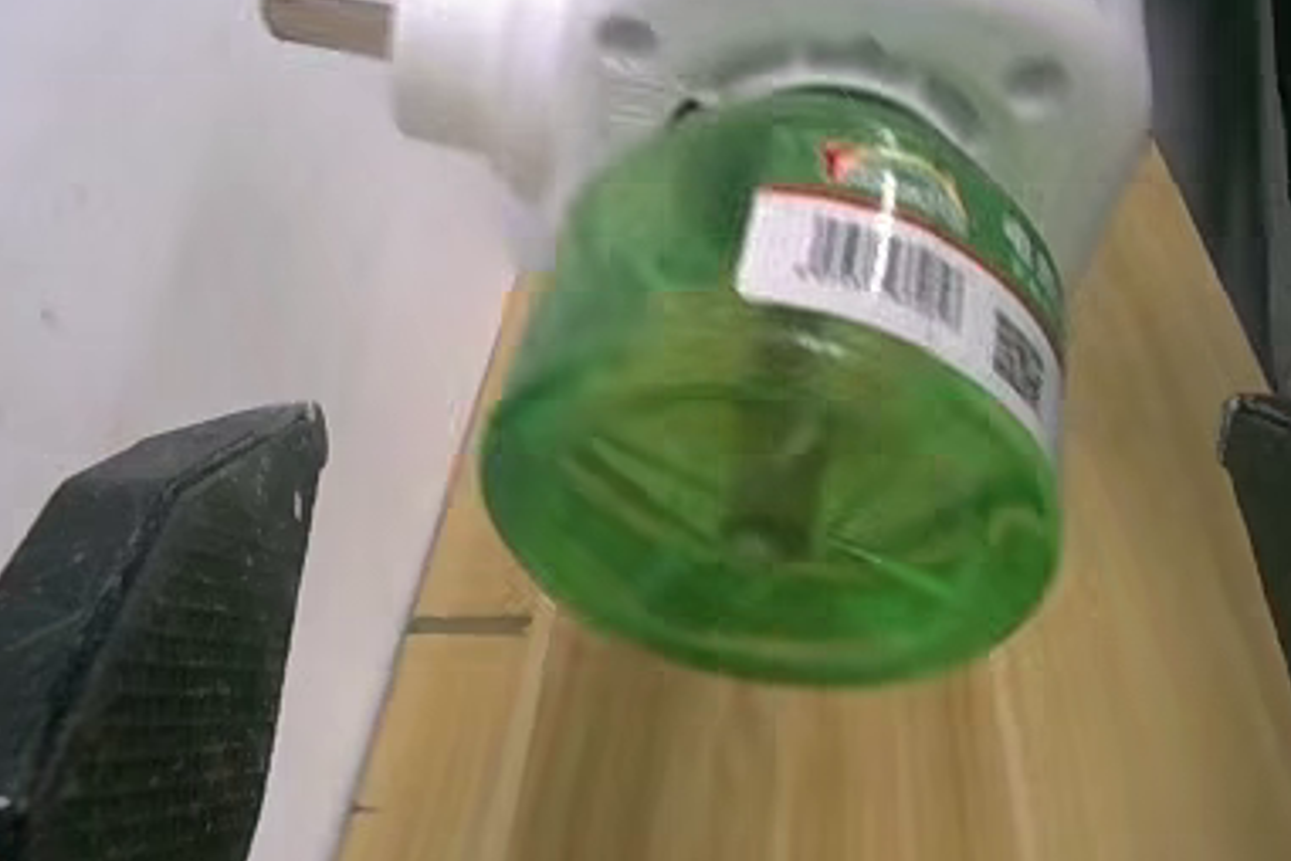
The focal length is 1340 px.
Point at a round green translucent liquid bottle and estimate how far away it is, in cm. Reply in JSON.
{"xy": [767, 483], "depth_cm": 9.9}
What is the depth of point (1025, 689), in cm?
37.7
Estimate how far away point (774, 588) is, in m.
0.105
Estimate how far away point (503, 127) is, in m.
0.128
